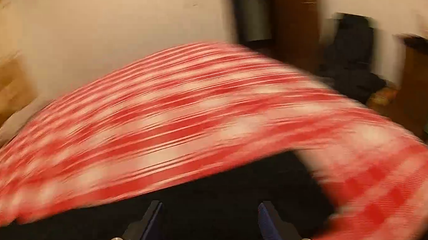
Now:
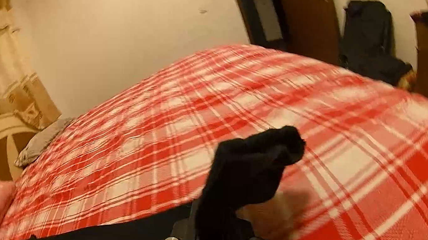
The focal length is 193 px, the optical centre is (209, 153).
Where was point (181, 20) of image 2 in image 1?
[169, 11]
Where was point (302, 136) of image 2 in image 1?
[250, 146]
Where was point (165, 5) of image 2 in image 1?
out of view
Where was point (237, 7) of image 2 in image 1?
[226, 5]
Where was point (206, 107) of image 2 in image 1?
[174, 105]
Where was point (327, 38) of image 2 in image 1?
[311, 46]
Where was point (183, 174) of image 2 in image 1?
[144, 168]
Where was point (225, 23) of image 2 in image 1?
[211, 19]
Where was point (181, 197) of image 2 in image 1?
[140, 189]
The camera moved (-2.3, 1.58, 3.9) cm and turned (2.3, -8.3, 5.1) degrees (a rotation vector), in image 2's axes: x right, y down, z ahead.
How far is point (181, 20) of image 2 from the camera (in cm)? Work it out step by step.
Same point in image 1: (169, 11)
Lens distortion: too large to triangulate
Depth by eye ~ 185.9 cm
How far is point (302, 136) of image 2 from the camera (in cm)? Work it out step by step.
Same point in image 1: (250, 146)
Lens distortion: too large to triangulate
Depth by eye ~ 24.5 cm
